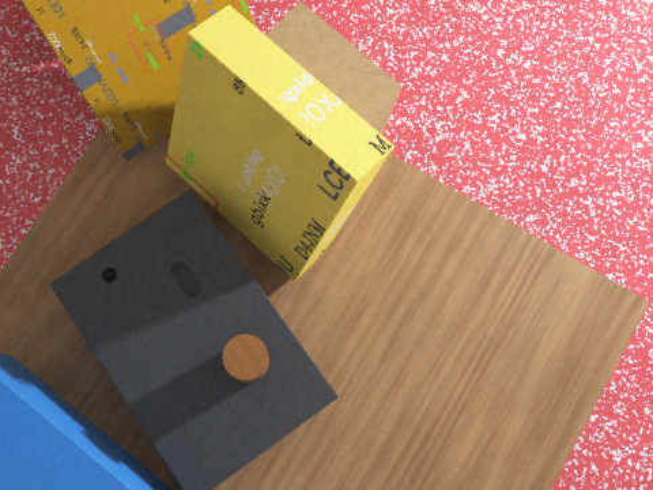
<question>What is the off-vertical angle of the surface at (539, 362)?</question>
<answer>90°</answer>
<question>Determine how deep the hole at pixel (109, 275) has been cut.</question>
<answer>9mm</answer>
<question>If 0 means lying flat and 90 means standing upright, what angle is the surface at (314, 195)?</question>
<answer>71°</answer>
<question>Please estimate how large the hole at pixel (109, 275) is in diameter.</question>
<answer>8mm</answer>
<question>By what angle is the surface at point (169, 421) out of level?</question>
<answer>0°</answer>
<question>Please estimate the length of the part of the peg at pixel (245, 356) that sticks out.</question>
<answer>33mm</answer>
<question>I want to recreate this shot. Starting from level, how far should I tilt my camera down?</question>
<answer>77°</answer>
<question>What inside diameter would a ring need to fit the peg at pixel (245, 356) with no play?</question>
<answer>22mm</answer>
